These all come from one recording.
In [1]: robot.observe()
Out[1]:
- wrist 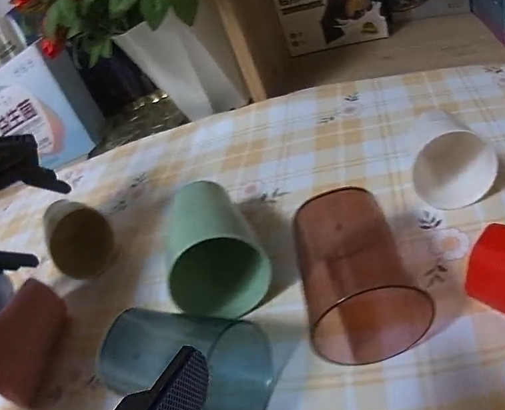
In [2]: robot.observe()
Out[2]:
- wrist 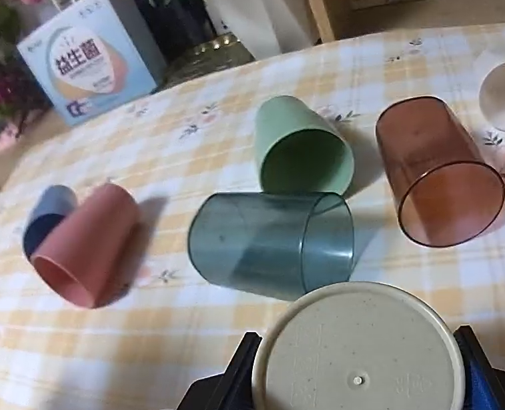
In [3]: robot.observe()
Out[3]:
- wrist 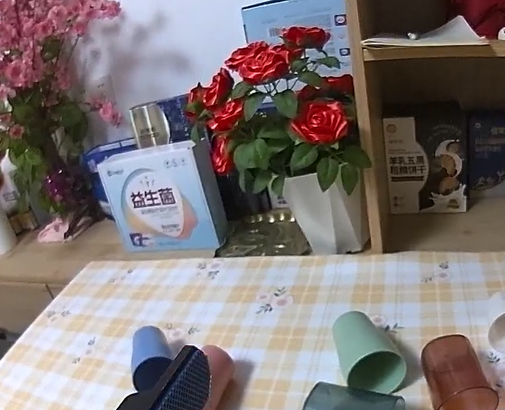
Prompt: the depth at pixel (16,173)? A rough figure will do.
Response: about 50 inches

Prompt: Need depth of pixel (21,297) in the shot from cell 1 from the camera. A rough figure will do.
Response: about 13 inches

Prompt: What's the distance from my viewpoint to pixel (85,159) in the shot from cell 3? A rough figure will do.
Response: about 48 inches

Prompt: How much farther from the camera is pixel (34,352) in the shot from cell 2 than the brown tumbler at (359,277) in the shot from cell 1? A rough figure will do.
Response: 6 inches

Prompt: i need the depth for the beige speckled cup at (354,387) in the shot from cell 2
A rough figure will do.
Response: about 3 inches

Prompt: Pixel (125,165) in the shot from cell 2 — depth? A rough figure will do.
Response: about 21 inches

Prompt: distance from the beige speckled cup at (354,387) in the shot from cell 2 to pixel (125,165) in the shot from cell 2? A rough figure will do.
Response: about 19 inches

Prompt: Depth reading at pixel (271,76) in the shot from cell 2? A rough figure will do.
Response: about 21 inches

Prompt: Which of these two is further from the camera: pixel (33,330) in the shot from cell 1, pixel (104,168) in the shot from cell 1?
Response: pixel (104,168) in the shot from cell 1

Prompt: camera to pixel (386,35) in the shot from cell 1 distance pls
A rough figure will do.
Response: about 25 inches

